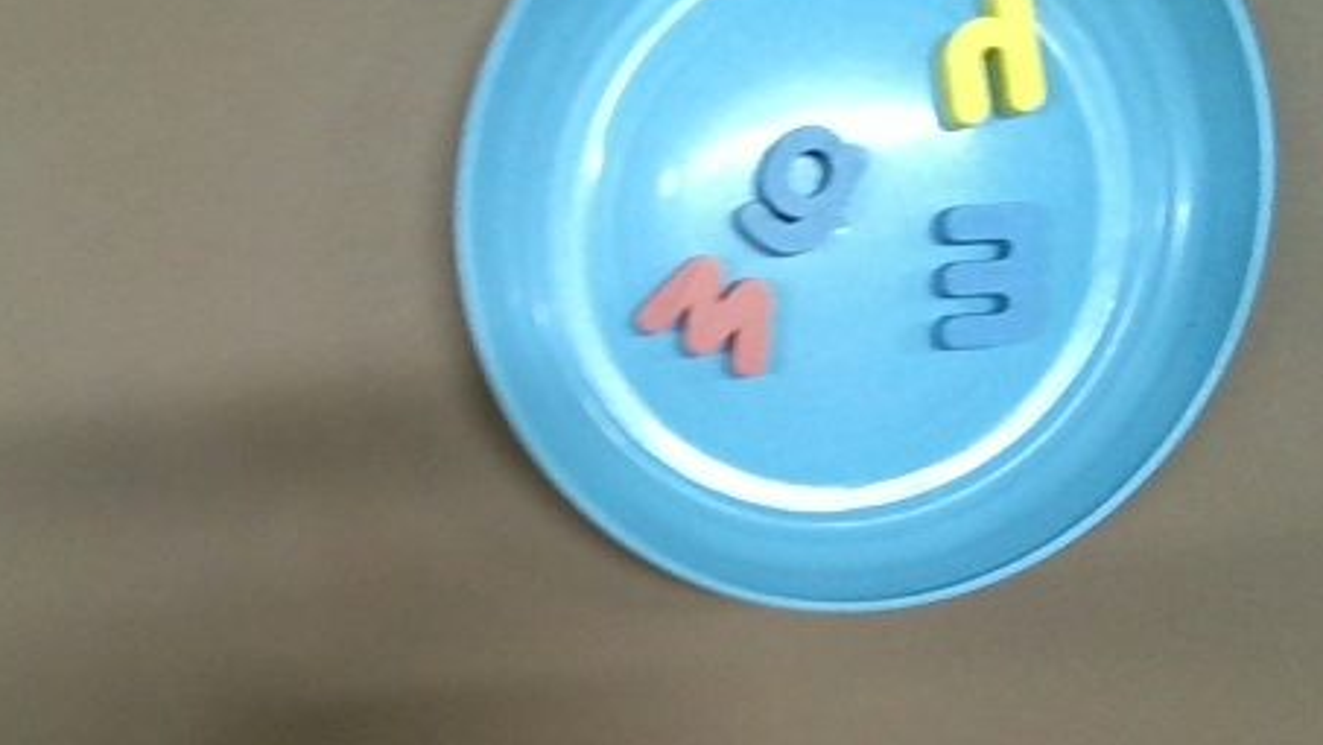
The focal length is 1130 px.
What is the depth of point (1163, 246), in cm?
28.9
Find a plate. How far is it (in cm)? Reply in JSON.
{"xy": [825, 460], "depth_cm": 30.7}
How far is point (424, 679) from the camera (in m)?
0.327
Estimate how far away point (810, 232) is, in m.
0.294
